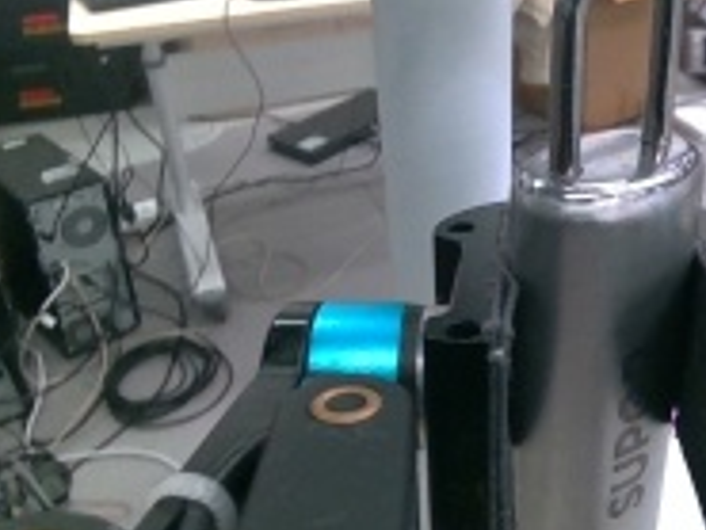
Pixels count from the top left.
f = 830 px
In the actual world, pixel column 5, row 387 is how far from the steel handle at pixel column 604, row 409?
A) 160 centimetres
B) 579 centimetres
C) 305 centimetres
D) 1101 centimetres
A) 160 centimetres
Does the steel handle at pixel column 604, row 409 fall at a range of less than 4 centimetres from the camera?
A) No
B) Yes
A) No
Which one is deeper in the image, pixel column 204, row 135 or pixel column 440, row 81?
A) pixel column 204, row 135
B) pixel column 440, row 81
A) pixel column 204, row 135
